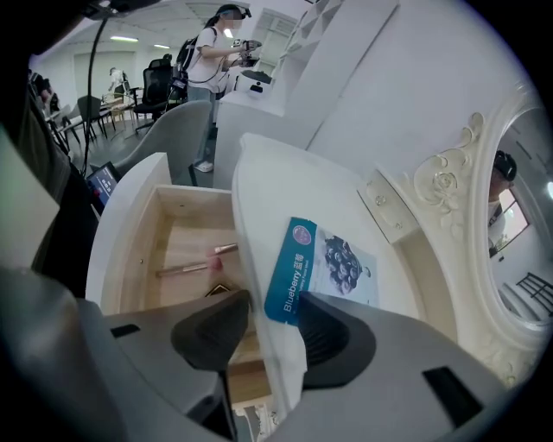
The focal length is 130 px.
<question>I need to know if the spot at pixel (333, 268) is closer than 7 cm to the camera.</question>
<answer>No.</answer>
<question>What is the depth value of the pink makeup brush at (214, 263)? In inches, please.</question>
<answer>8.6 in.</answer>
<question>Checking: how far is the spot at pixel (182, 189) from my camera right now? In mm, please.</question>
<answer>194 mm.</answer>
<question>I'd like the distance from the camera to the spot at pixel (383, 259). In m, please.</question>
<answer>0.194 m.</answer>
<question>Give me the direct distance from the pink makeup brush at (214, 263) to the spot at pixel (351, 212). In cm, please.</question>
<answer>27.4 cm.</answer>
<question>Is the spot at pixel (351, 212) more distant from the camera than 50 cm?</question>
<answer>No.</answer>
